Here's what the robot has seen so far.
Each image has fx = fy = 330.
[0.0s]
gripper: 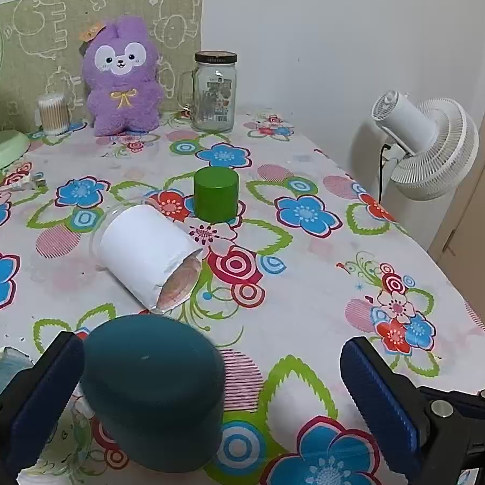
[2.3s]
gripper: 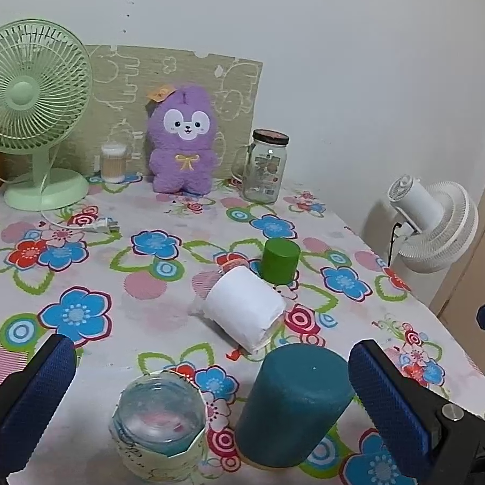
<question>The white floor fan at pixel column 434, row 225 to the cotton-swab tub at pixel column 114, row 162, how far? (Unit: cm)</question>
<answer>82.6</answer>
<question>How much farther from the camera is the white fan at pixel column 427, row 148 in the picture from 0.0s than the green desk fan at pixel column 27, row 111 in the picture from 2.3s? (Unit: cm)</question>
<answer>23.4</answer>
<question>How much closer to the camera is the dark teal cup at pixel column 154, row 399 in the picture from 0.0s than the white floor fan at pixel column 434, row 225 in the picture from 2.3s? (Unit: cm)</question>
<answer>63.5</answer>
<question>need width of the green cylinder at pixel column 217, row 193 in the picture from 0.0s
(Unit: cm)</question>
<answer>4.9</answer>
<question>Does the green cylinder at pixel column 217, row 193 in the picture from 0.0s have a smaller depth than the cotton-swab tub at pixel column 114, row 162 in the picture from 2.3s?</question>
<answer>Yes</answer>
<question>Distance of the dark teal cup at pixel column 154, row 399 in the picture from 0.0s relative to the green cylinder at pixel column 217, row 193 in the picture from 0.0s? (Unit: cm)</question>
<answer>25.9</answer>
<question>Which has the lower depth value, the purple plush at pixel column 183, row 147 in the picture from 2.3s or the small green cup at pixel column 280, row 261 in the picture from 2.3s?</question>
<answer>small green cup</answer>
